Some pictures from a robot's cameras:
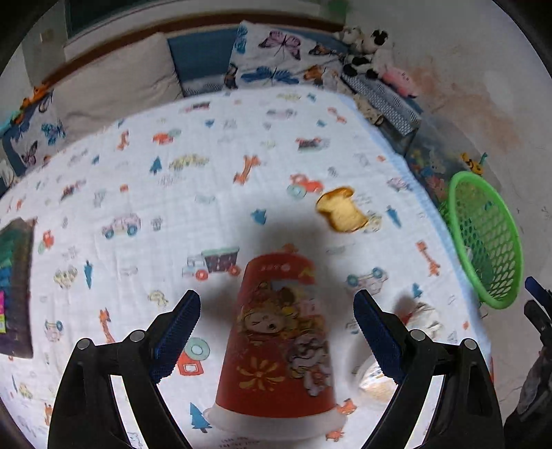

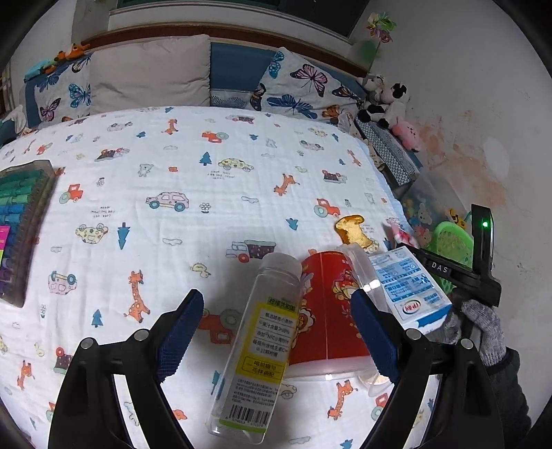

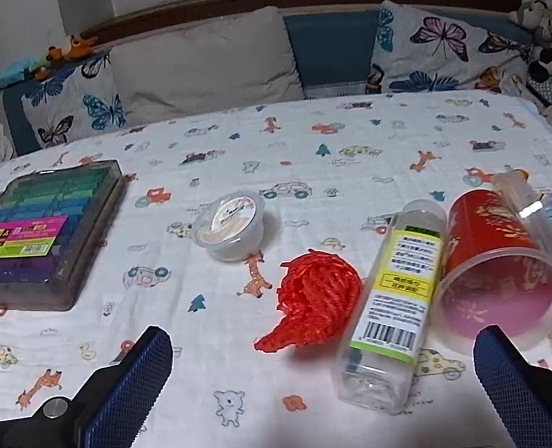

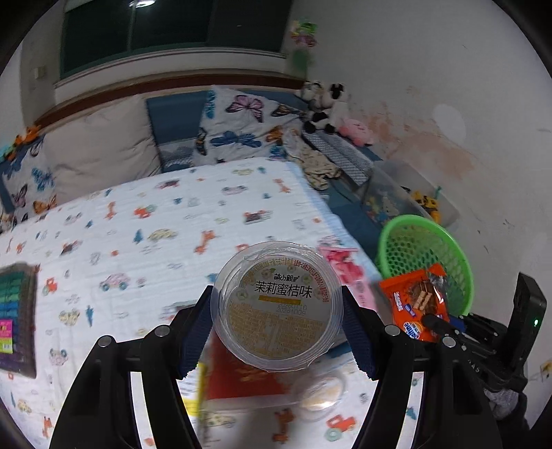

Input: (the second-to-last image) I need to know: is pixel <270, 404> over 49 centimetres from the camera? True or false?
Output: False
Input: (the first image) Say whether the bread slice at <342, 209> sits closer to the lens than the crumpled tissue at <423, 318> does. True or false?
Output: False
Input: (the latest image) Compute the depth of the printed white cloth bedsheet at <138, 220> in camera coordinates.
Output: Approx. 32.9 centimetres
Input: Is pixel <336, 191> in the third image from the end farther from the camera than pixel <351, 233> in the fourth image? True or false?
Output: False
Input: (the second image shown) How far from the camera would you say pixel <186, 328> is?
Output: Approx. 8.7 centimetres
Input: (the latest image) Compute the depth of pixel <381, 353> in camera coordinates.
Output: Approx. 6.3 centimetres
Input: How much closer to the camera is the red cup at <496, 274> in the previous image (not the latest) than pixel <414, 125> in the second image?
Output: 73.5 centimetres
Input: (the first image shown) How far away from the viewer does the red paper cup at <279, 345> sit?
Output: Approx. 9.2 centimetres
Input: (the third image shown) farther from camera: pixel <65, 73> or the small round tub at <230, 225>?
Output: Pixel <65, 73>
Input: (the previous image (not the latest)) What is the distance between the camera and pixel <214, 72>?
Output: Approx. 107.4 centimetres
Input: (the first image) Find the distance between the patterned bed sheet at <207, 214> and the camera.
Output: Approx. 21.1 centimetres
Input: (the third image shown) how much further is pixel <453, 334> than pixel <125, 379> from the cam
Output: Approx. 15.0 centimetres
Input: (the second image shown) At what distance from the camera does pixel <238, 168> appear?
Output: Approx. 29.2 centimetres
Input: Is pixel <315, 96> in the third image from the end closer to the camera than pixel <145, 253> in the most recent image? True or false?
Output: False
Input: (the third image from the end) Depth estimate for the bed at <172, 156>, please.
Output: Approx. 26.8 centimetres
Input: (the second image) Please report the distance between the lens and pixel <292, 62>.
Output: Approx. 79.2 centimetres
